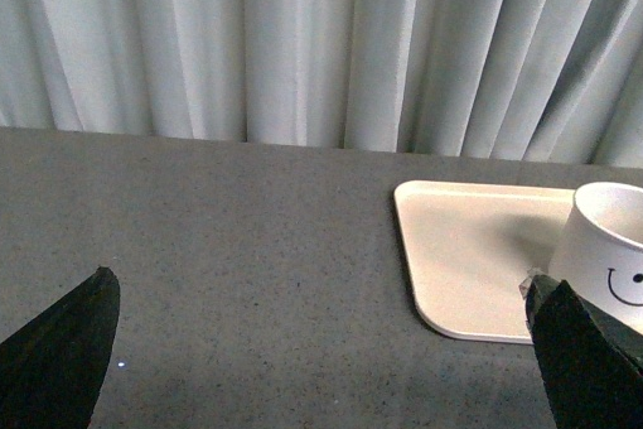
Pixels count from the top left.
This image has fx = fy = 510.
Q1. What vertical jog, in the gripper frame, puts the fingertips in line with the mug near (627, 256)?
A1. down: 6.1 inches

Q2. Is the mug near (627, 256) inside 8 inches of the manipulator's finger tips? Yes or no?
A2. no

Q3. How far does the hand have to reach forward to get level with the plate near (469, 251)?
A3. around 12.2 inches

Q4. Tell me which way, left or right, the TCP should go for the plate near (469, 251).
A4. right

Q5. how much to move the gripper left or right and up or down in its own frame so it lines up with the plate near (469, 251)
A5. right: 7.2 inches, then down: 9.2 inches

